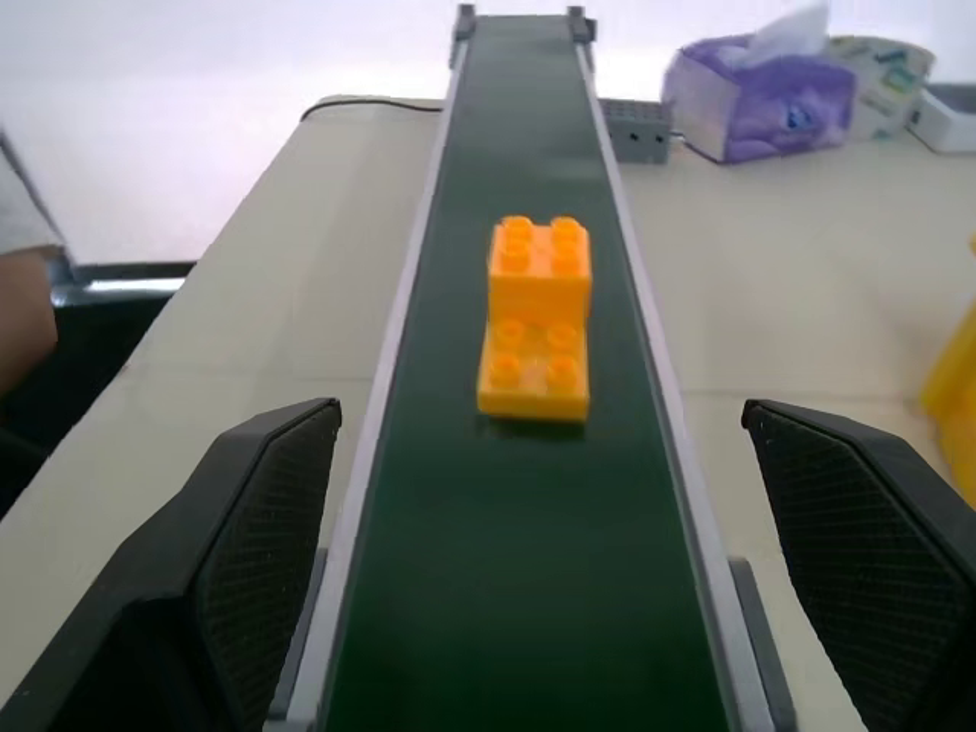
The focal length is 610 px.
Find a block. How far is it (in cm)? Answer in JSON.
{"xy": [536, 317], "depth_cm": 17.1}
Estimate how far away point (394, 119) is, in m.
0.545
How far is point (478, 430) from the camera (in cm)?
16.3
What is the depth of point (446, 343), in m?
0.191
